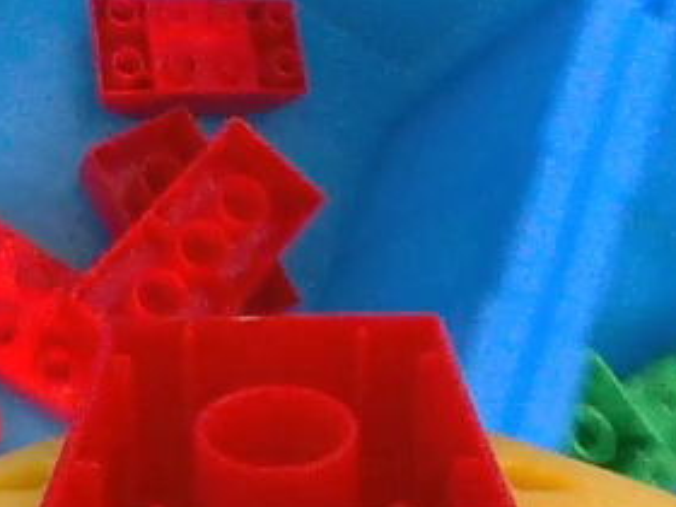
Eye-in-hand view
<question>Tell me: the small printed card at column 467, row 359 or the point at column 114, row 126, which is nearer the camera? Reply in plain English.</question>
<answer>I'd need a view that shows the small printed card, and this one doesn't.</answer>
